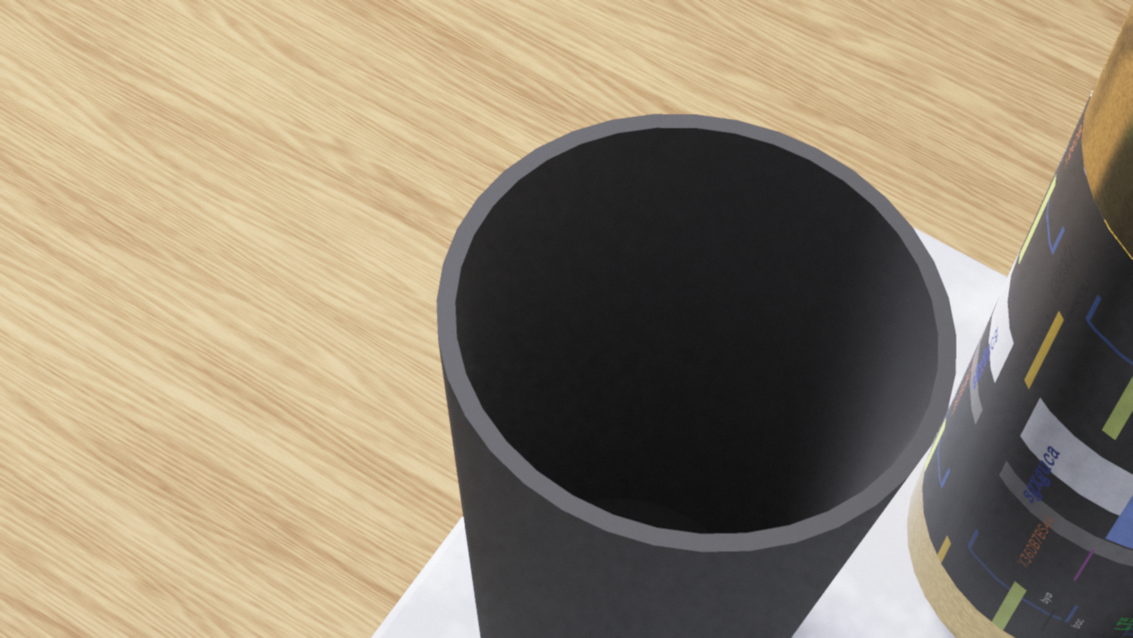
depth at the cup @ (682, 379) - 41.4 centimeters
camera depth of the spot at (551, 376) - 40.5 centimeters
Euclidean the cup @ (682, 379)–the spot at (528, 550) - 8.0 centimeters
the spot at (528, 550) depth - 34.5 centimeters
